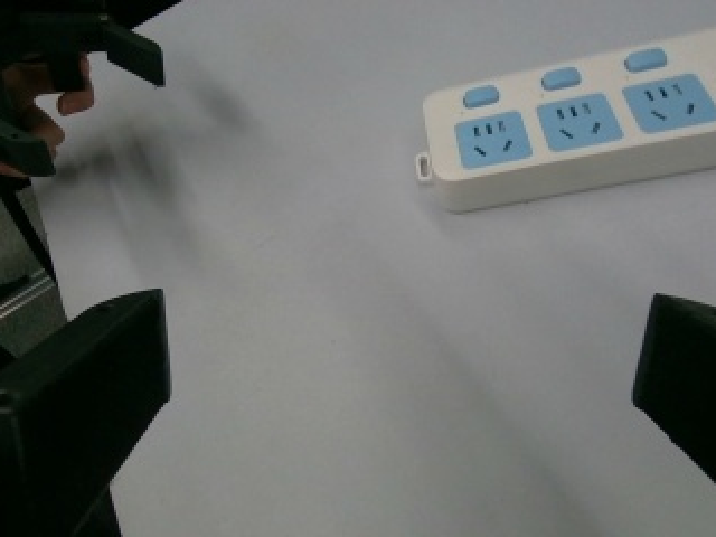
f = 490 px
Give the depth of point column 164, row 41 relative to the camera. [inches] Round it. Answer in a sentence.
In this image, the depth of point column 164, row 41 is roughly 18 in.
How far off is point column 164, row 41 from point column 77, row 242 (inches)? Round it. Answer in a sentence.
The segment joining point column 77, row 242 and point column 164, row 41 has a length of 9 in.
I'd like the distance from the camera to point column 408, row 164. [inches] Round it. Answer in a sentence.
The distance between the camera and point column 408, row 164 comes out to 12 in.
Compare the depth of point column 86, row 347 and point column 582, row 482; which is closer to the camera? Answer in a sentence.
In this photo, of point column 86, row 347 and point column 582, row 482, the one closer to the camera is point column 86, row 347.
